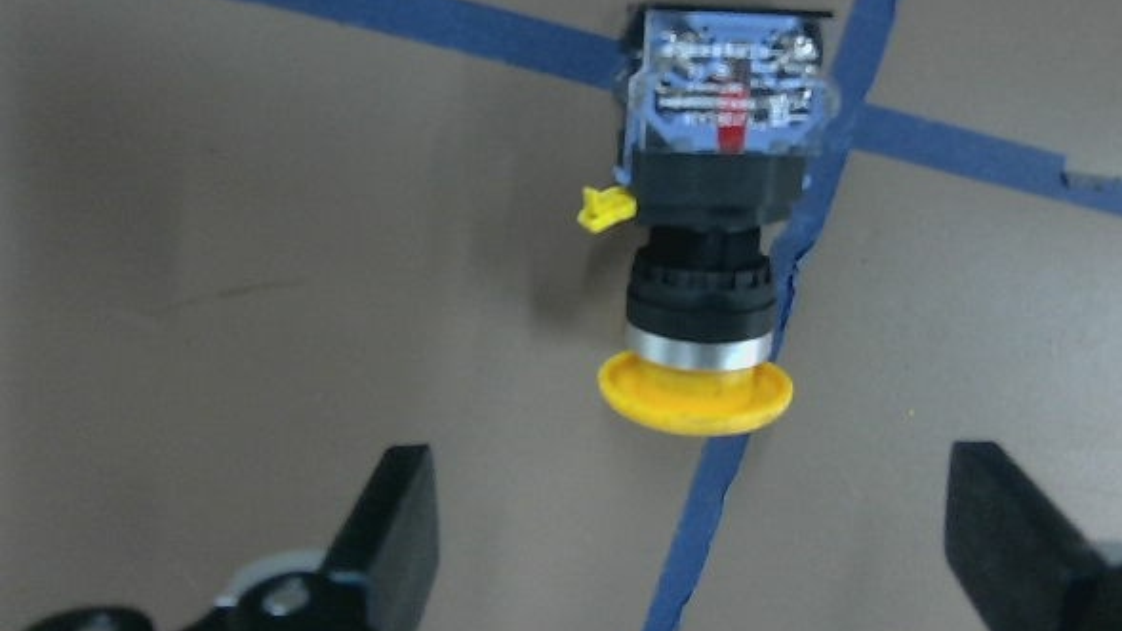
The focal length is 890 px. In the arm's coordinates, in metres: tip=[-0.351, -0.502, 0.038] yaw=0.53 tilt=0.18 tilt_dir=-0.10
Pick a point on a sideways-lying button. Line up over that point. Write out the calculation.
Sideways-lying button: at (715, 248)
Spot straight below the gripper: (676, 434)
Offset right in the image ≈ 0.008 m
Offset up in the image ≈ 0.036 m
Image right, in the arm's axes = (cos(yaw), sin(yaw)) = (cos(0.53), sin(0.53)) = (0.863, 0.506)
Image up, in the arm's axes = (-sin(yaw), cos(yaw)) = (-0.506, 0.863)
Move = offset right × image right + offset up × image up = 0.008 × (0.863, 0.506) + 0.036 × (-0.506, 0.863) = (-0.011, 0.035) m
Target = tip + move = (-0.351, -0.502) + (-0.011, 0.035) = (-0.362, -0.467) m
Distance to move = √((-0.011)² + 0.035²) = 0.037 m
Already lined up (within 0.02 m)? 0.037 ≥ 0.02, so no
